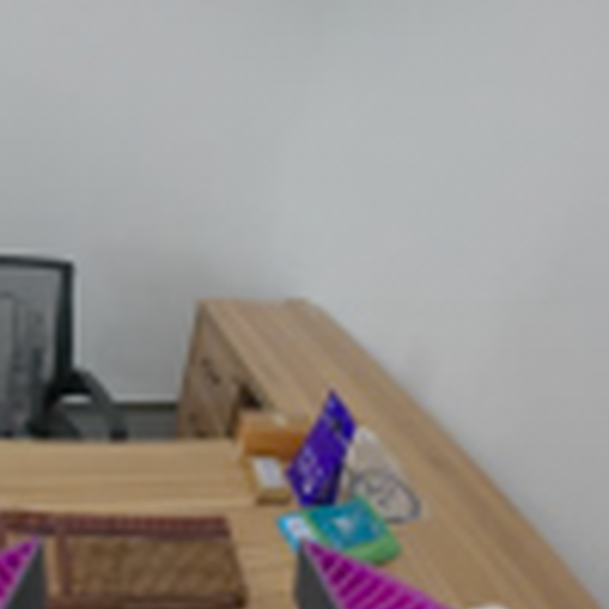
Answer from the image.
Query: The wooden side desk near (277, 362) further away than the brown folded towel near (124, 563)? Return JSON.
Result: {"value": true}
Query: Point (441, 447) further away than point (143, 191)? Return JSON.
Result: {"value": false}
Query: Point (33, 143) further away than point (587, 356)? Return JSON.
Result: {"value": true}
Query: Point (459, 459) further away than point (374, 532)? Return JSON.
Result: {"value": true}
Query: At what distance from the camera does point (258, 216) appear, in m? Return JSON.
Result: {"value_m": 2.17}
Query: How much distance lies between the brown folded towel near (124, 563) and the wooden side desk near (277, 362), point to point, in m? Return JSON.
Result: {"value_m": 0.85}
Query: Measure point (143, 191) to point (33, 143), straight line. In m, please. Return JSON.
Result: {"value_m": 0.45}
